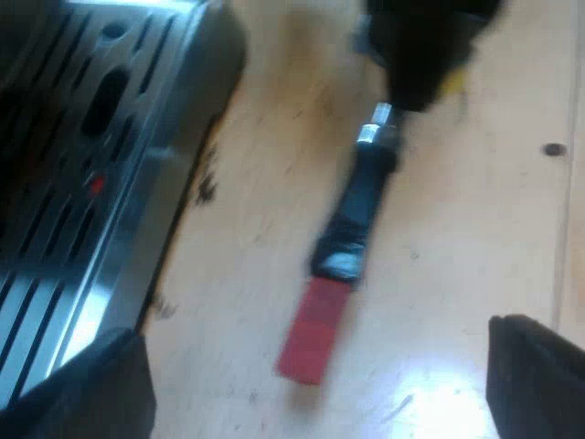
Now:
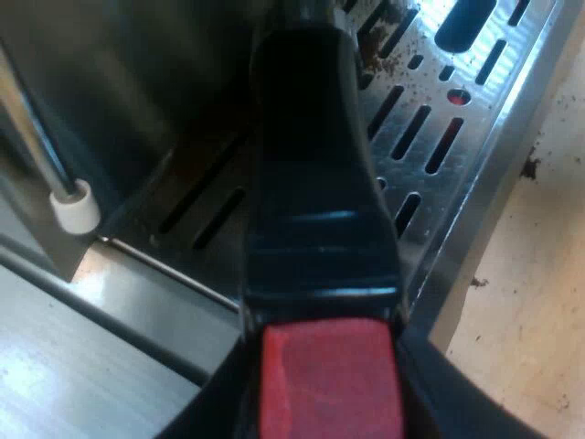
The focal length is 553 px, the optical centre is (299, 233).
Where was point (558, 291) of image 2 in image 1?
[231, 292]
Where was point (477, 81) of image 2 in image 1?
[112, 159]
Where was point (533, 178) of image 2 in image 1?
[211, 201]
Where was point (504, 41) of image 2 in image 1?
[133, 114]
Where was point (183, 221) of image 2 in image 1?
out of view
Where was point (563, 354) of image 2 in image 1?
[234, 343]
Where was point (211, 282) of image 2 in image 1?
out of view
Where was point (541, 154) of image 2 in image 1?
[219, 175]
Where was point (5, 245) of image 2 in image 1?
out of view
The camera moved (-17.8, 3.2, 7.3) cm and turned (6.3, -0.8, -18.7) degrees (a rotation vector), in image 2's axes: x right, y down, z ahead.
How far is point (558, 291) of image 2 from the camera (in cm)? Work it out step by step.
In image 1: (231, 292)
Lens distortion: small
With the camera's turn undone = (231, 292) rotated by (-6.3, 0.8, 18.7) degrees = (212, 329)
Shift in x = 212 - 558 = -346 px
Pixels from centre = 212 - 299 = -87 px
Depth = (focal length * move right - pixels from centre * move ahead) / shift = (553 * (-17.8) - (-87) * 7.3) / (-346) = (-9843.4 - (-635.1)) / (-346) = -9208.3 / (-346) = 26.6 cm
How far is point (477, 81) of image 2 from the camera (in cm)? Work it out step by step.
In image 1: (112, 159)
Lens distortion: small
With the camera's turn undone = (112, 159) rotated by (-6.3, 0.8, 18.7) degrees = (146, 166)
Shift in x = 146 - 477 = -331 px
Pixels from centre = 146 - 299 = -153 px
Depth = (focal length * move right - pixels from centre * move ahead) / shift = (553 * (-17.8) - (-153) * 7.3) / (-331) = (-9843.4 - (-1116.9)) / (-331) = -8726.5 / (-331) = 26.4 cm
